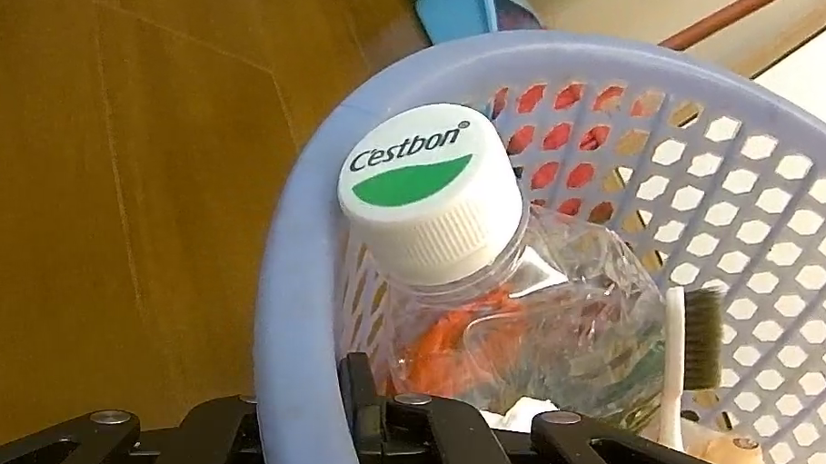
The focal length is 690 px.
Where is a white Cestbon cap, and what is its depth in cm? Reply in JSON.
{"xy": [432, 202], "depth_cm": 11.3}
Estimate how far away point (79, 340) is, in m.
0.248
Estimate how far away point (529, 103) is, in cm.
20.0
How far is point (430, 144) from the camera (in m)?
0.120
